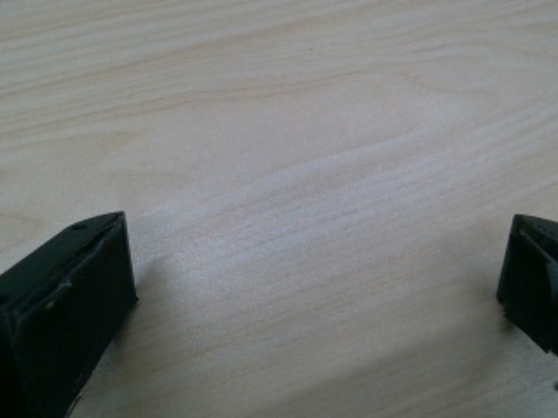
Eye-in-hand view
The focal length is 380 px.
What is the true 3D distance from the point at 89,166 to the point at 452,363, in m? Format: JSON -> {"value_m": 0.112}
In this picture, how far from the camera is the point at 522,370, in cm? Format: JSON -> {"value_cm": 8.7}
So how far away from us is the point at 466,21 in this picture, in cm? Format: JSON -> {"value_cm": 14.1}
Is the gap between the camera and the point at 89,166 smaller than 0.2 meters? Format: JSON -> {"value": true}
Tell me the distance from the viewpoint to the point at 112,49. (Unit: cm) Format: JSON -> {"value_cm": 13.5}
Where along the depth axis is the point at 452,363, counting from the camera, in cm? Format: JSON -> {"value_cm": 8.8}
